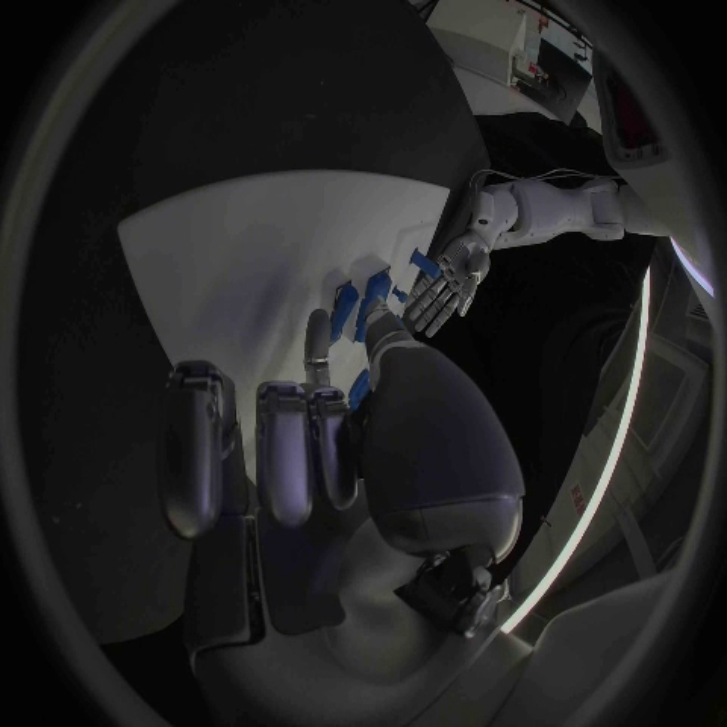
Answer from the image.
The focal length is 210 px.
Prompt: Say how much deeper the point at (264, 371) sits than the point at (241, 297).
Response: 5.0 centimetres.

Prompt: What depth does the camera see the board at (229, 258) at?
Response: 8.0 centimetres.

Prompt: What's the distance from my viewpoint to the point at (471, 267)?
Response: 32.7 centimetres.

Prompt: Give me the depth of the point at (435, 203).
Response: 25.0 centimetres.

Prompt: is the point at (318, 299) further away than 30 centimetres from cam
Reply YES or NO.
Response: NO.

